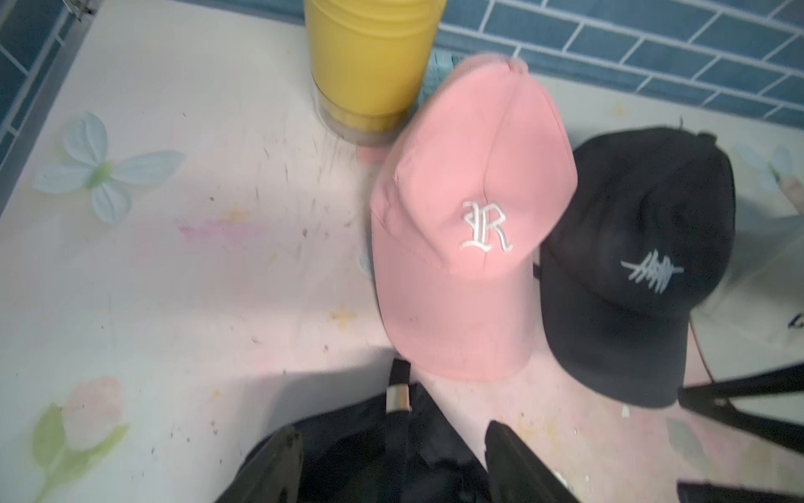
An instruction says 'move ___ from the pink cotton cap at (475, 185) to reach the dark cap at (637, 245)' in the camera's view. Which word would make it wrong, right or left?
Left.
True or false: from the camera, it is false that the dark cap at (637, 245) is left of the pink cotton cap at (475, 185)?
True.
